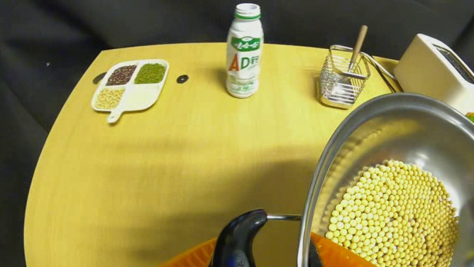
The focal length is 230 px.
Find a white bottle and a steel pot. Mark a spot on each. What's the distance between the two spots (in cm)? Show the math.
White bottle: pixel (243, 53), depth ≈ 34.5 cm
Steel pot: pixel (411, 137), depth ≈ 20.0 cm
Gap across the image ≈ 24.0 cm
Depth gap = 34.5 − 20.0 = 14.5 cm
Straight-line distance = √(gap across the image² + depth gap²) = √(24.0² + 14.5²) = 28.0 cm
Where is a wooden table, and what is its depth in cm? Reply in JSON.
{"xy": [148, 173], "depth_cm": 32.3}
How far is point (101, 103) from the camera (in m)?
0.377
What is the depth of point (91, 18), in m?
0.411
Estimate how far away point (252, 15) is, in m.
0.297
